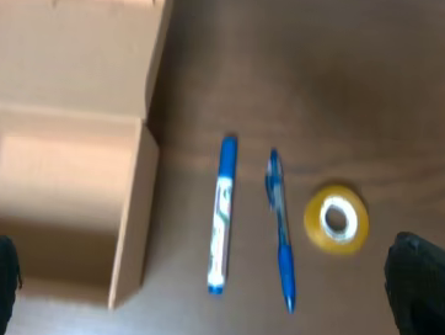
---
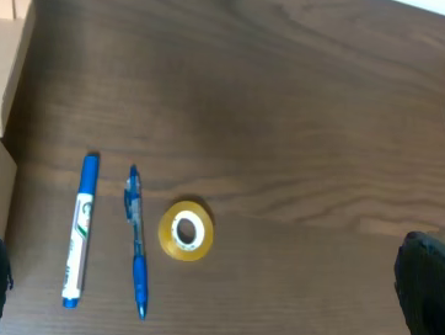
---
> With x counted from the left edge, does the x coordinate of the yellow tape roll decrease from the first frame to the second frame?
Yes
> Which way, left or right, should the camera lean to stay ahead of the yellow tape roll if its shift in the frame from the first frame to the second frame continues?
Left
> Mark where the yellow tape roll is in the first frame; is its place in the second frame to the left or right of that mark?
Left
